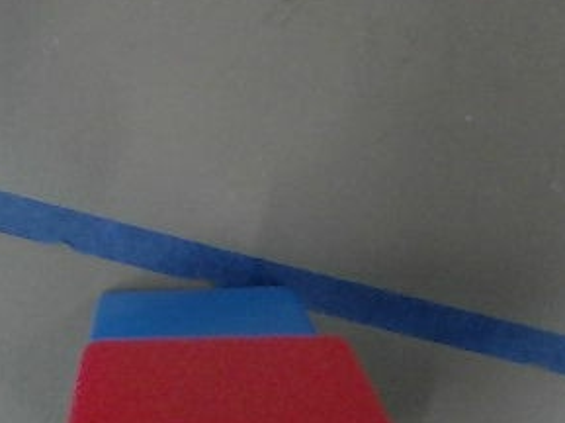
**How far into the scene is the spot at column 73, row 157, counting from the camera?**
212 mm

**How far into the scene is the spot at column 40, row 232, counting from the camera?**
214 mm

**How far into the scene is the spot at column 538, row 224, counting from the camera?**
231 mm

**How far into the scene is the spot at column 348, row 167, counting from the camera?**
222 mm

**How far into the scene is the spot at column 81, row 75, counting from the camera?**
208 mm

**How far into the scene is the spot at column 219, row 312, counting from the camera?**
203 mm

